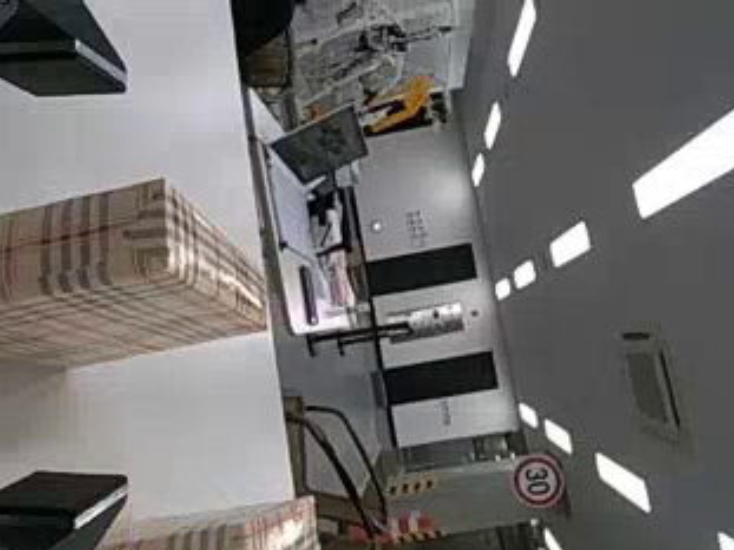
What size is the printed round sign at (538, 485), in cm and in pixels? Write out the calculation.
Real span ≈ 45.1 cm
Edges: (538, 454), (538, 506)
Span in pixels = 506 − 454 = 52 px
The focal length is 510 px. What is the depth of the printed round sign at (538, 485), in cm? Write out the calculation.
Depth = focal length × real span / span in pixels = 510 × 45.1 / 52 = 442.3 cm
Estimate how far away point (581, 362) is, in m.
5.603
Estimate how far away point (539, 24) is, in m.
5.100
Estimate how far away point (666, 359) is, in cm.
368.5
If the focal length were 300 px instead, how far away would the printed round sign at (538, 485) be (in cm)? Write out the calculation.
Depth = focal length × real span / span in pixels = 300 × 45.1 / 52 = 260.2 cm
